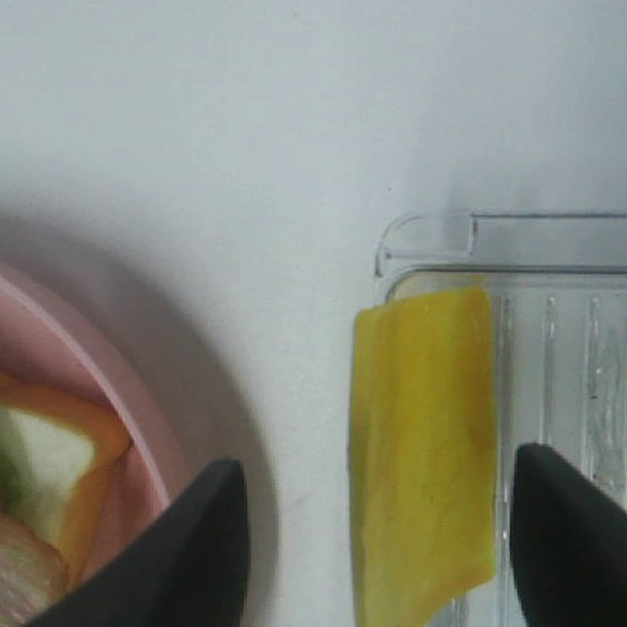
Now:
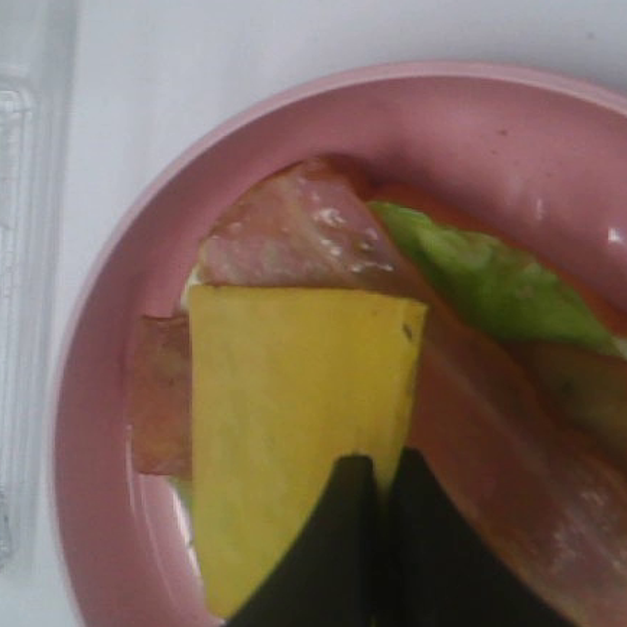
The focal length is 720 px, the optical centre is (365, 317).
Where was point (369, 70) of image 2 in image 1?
out of view
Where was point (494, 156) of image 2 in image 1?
out of view
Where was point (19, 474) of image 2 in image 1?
out of view
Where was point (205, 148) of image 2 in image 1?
out of view
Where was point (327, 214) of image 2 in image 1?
out of view
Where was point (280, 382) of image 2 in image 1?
out of view
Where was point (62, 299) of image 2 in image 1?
out of view
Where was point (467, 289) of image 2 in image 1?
out of view
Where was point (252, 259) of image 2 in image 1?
out of view
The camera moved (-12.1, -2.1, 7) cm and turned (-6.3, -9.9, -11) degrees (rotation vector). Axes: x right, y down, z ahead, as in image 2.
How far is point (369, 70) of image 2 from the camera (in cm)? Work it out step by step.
Match in image 1: out of view, so can't triangulate
Depth ≈ 15.2 cm
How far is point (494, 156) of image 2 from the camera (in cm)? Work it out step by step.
Match in image 1: out of view, so can't triangulate
Depth ≈ 16.6 cm
